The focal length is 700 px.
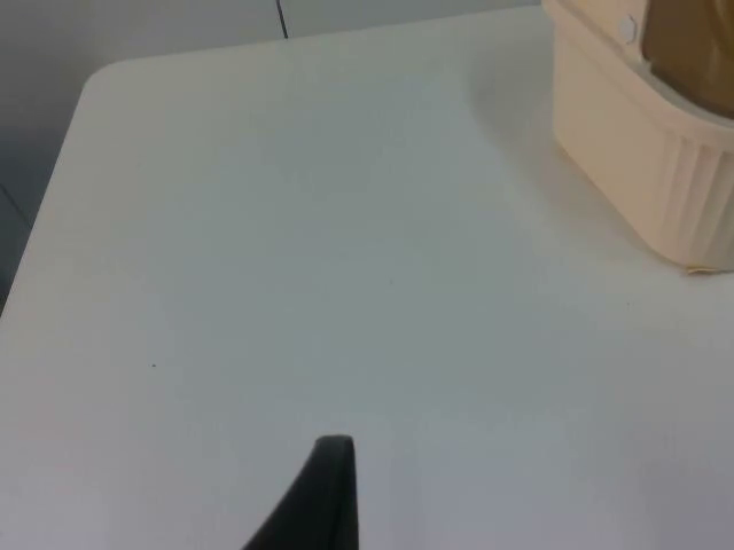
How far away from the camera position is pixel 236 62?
2.434ft

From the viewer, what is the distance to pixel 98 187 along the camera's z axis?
62.8 cm

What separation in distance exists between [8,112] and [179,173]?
317 millimetres

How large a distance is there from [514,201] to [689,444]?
22.9 centimetres

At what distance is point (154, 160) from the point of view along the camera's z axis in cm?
64.6

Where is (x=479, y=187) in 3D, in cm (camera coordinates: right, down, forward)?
(8.9, -8.2, 57.5)

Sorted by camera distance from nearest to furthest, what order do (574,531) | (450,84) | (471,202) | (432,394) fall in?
(574,531)
(432,394)
(471,202)
(450,84)

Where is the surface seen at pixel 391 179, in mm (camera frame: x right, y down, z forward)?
(17, -91, 593)

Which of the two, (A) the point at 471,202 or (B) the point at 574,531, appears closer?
(B) the point at 574,531

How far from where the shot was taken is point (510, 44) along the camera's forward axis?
2.321ft

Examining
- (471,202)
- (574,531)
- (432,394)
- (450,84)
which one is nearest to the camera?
(574,531)

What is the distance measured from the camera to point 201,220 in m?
0.585

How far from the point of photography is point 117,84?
2.423 feet

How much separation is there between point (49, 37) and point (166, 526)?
1.850ft

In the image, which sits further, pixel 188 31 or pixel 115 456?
pixel 188 31

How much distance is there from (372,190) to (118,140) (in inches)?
10.32

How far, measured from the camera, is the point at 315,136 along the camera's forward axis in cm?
64.3

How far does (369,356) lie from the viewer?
0.474 meters

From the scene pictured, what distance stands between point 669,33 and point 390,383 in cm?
27.1

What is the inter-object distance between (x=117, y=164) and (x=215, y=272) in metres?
0.184

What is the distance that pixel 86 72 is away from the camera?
0.777 metres

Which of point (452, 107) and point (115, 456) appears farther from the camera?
point (452, 107)

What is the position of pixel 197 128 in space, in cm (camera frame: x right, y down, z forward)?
(-16.5, -15.1, 67.1)
